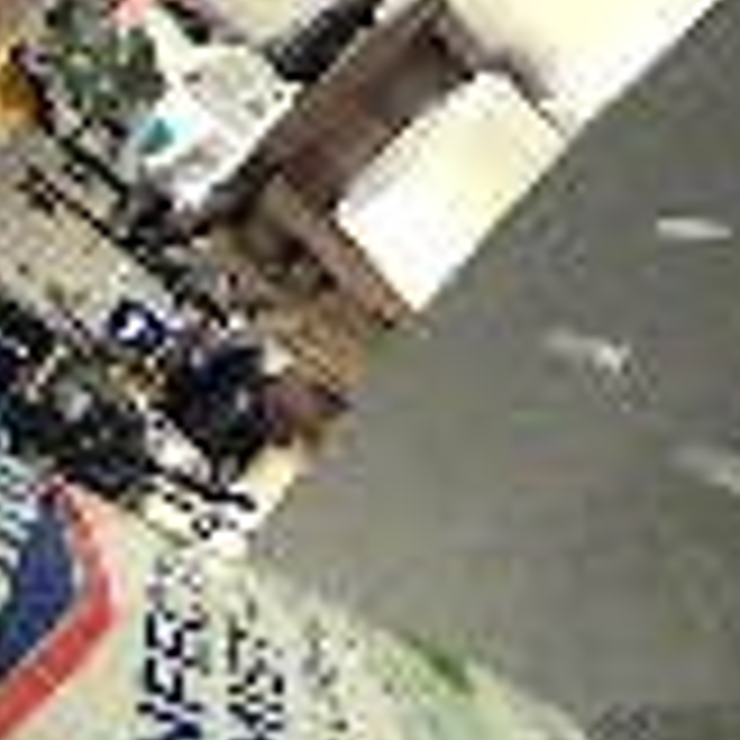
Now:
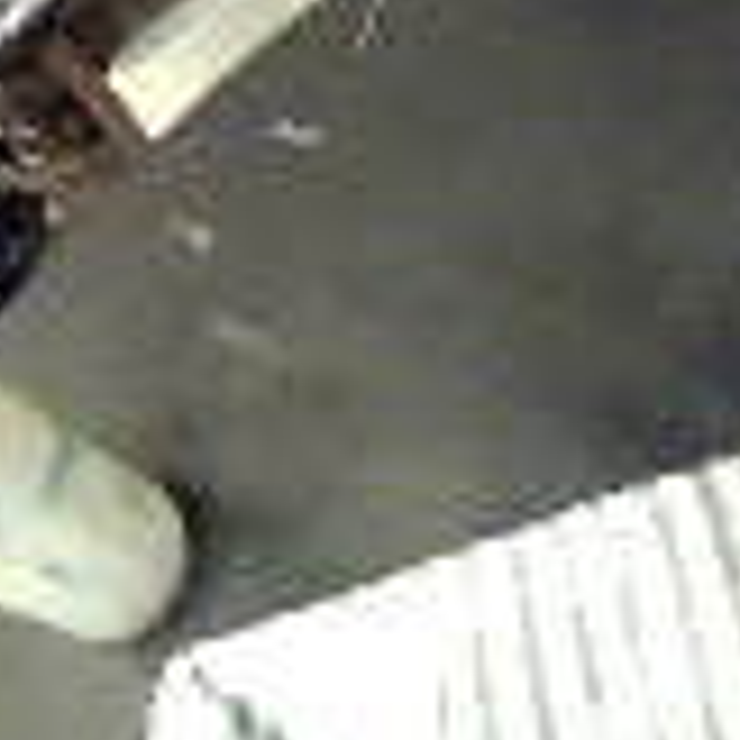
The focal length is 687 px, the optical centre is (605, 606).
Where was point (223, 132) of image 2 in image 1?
[570, 238]
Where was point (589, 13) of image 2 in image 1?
out of view
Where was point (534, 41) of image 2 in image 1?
out of view
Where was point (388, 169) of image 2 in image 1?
out of view
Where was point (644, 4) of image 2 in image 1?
out of view
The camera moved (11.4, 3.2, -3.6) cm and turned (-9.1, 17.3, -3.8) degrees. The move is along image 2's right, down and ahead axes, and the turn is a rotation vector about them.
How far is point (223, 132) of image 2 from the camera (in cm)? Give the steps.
Same point in image 1: (570, 238)
Lens distortion: too large to triangulate
Depth ≈ 28.5 cm
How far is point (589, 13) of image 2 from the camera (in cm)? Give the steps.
Same point in image 1: out of view, so can't triangulate
Depth ≈ 24.2 cm
